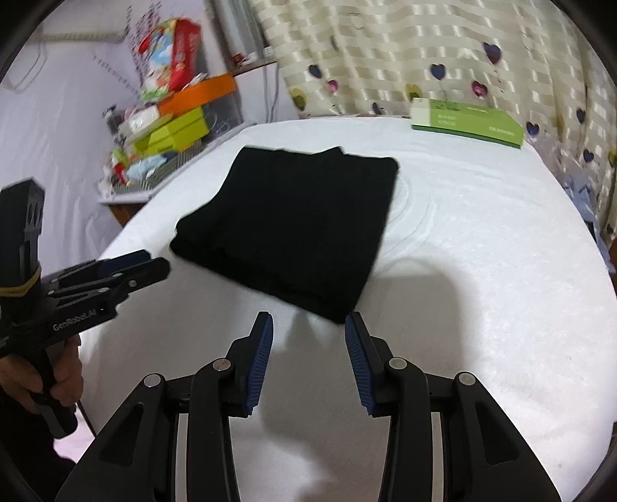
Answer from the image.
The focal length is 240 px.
Who is nearer to the camera, the surface at (434,114) or the surface at (193,347)?
=> The surface at (193,347).
Do you think the surface at (344,284) or the surface at (282,395) is closer to the camera?
=> The surface at (282,395).
Which sits closer to the camera, the surface at (159,202) or the surface at (455,355), in this frame?
=> The surface at (455,355).
Please tell me the depth of the surface at (304,304) as seen from the camera.
=> Approx. 16.7 centimetres.
